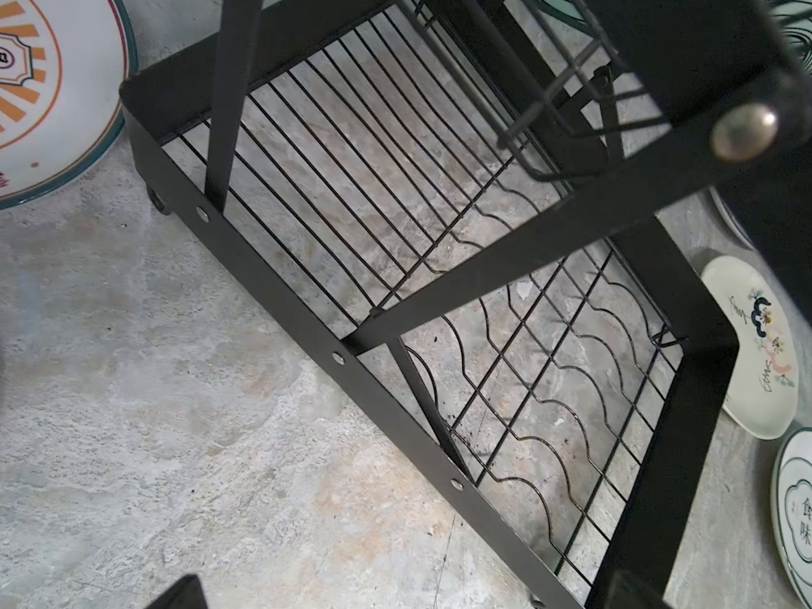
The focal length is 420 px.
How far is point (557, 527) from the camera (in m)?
0.334
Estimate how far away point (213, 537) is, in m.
0.232
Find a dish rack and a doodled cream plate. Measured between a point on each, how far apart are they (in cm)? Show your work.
Dish rack: pixel (421, 154), depth ≈ 33.8 cm
Doodled cream plate: pixel (764, 384), depth ≈ 49.6 cm
Gap in the image plane ≈ 45.2 cm
Depth gap = 49.6 - 33.8 = 15.8 cm
Total distance = √(gap in the image plane² + depth gap²) = √(45.2² + 15.8²) = 47.9 cm
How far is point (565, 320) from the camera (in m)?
0.367
